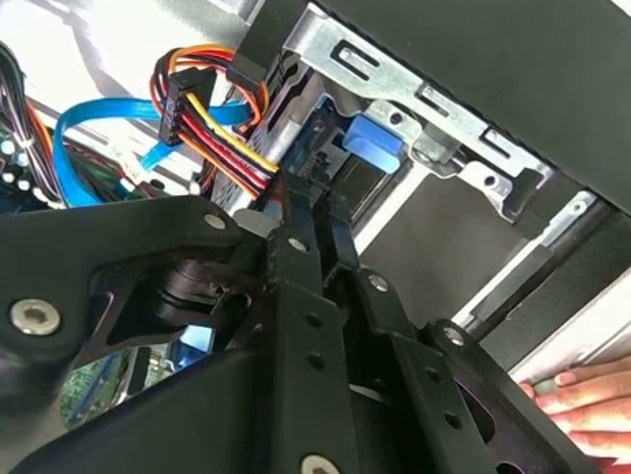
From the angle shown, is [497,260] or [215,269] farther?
[497,260]

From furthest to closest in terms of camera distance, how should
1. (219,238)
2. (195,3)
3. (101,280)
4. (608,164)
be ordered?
(195,3) → (608,164) → (219,238) → (101,280)

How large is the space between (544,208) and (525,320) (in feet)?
0.124

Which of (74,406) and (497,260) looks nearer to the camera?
(497,260)

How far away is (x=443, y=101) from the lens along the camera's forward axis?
5.60 inches

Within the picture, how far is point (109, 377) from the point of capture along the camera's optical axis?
0.348m

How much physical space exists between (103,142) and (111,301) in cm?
23.0

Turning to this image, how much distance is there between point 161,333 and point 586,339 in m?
0.402

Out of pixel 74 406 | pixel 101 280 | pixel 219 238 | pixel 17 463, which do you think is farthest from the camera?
pixel 74 406

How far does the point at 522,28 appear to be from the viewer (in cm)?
13.0

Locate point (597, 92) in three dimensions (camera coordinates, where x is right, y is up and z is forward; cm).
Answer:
(7.0, 3.6, 14.0)

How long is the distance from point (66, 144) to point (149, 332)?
0.228 metres

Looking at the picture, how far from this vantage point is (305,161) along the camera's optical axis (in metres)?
0.167

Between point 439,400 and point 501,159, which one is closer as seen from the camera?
point 439,400

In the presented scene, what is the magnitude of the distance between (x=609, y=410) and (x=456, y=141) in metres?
0.327

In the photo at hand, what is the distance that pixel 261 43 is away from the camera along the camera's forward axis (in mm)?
130

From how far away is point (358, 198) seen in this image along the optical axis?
173 mm

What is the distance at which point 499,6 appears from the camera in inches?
4.98

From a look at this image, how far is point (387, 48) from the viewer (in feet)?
0.424

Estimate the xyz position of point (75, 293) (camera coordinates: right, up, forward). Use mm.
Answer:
(-35, -8, 76)

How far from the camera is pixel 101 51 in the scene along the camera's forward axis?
288 millimetres

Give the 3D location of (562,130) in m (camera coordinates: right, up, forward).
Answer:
(0.063, 0.027, 0.144)
